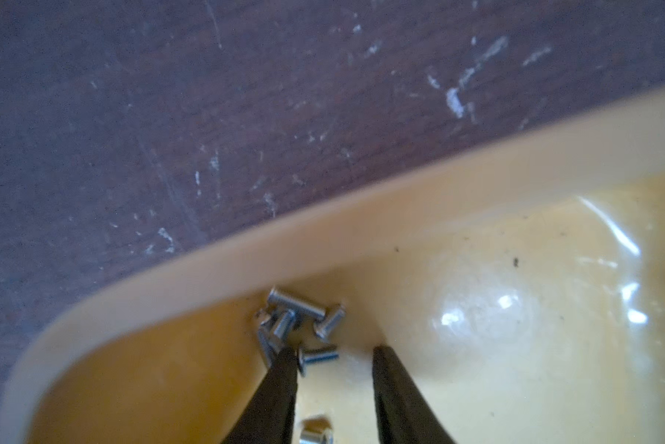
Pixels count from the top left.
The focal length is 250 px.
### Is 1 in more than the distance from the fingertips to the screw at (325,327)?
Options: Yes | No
Yes

